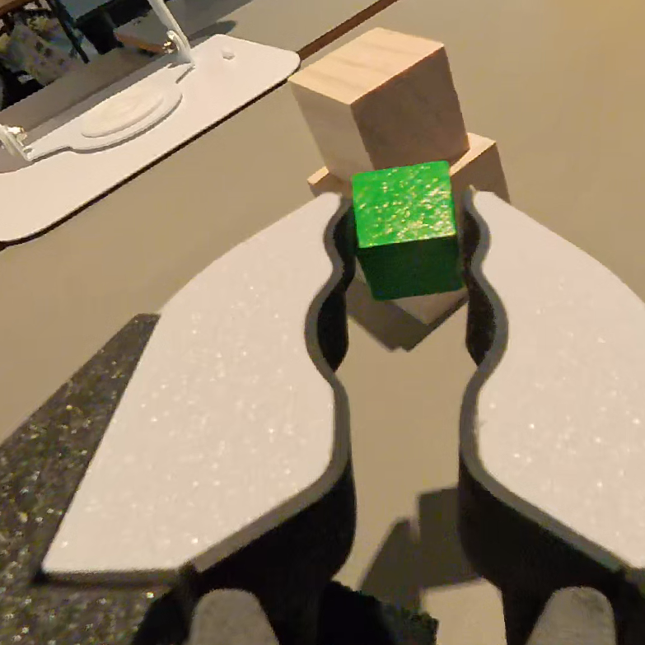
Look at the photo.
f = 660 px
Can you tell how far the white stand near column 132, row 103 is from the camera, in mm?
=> 478 mm
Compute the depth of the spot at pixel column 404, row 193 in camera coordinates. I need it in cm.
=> 13 cm
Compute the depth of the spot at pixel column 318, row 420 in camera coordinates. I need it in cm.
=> 8 cm
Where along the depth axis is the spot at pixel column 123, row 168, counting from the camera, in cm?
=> 42 cm
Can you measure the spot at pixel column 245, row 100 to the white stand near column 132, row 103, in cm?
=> 10 cm
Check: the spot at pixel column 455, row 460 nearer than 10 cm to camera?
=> no
